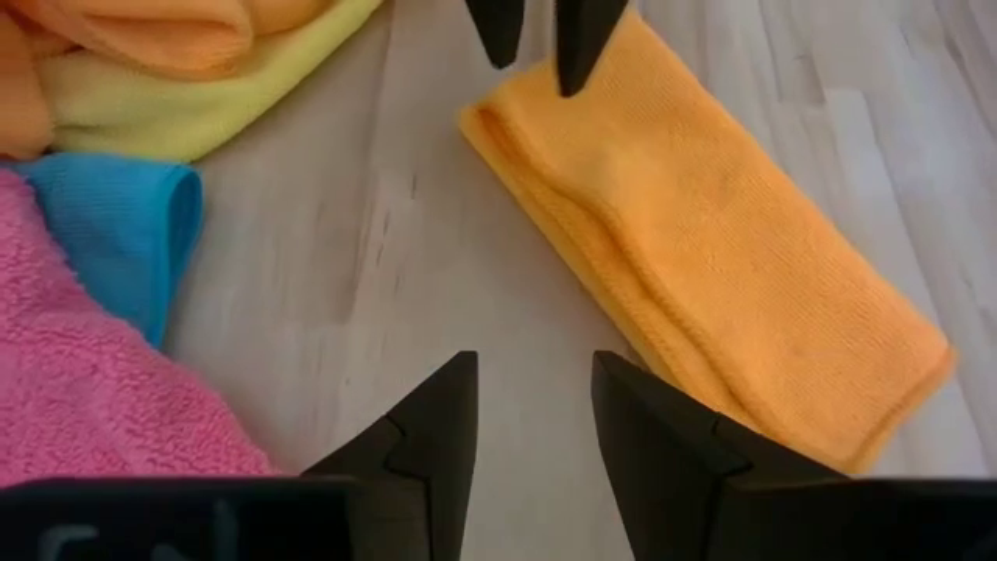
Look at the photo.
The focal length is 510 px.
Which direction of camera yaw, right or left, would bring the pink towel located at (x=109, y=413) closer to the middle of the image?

Left.

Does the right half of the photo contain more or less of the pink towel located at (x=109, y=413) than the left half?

Less.

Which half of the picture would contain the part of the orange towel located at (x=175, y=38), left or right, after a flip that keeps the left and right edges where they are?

Left.

